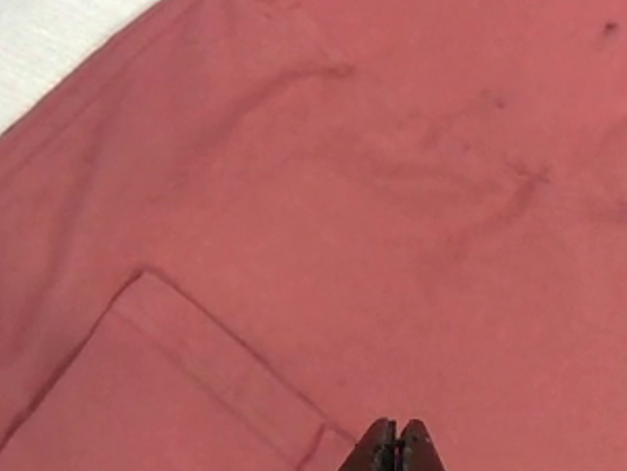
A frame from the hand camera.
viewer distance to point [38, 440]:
29.4 centimeters
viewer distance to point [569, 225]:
33.6 centimeters
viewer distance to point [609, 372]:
34.2 centimeters
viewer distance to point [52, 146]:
29.5 centimeters
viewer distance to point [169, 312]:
30.3 centimeters
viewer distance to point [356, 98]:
31.6 centimeters
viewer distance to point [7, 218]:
29.2 centimeters
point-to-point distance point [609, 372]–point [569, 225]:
6.9 centimeters
